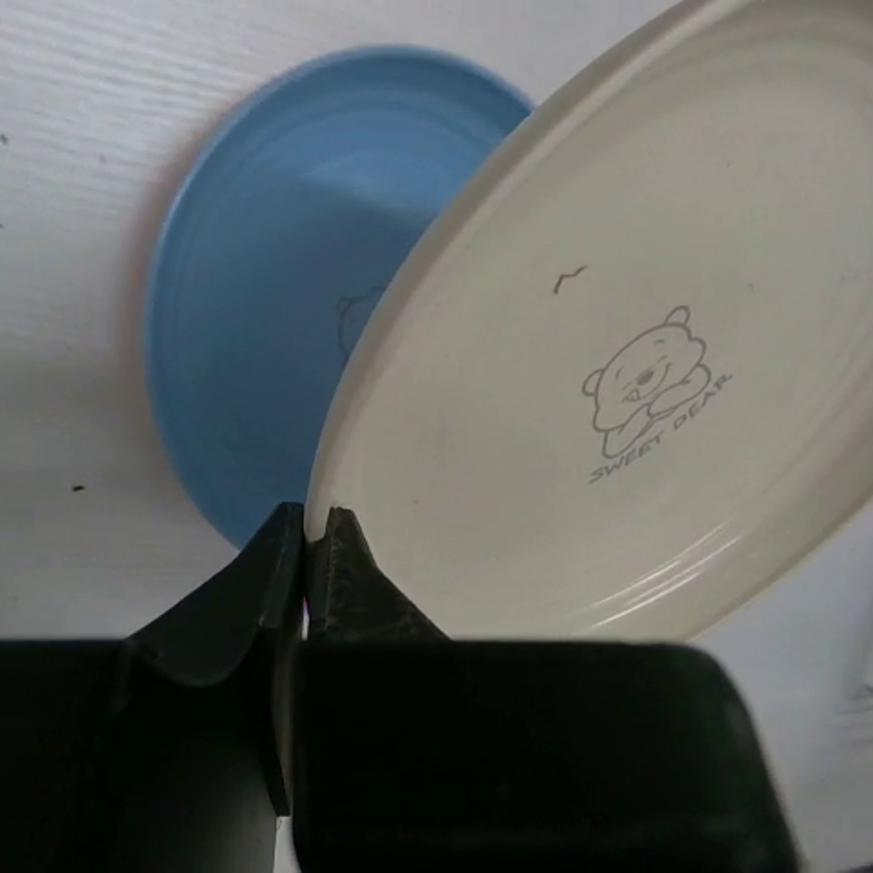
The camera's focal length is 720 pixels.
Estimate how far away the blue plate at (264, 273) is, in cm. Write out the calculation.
Actual span: about 16.7 cm
Edge pixels: (173, 461), (413, 48)
Apparent span = sqrt((413 - 173)^2 + (461 - 48)^2) = 478 px
Depth = focal length * actual span / apparent span = 720 * 16.7 / 478 = 25.2 cm
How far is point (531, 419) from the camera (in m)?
0.163
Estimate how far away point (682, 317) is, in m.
0.162
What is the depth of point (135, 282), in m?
0.256
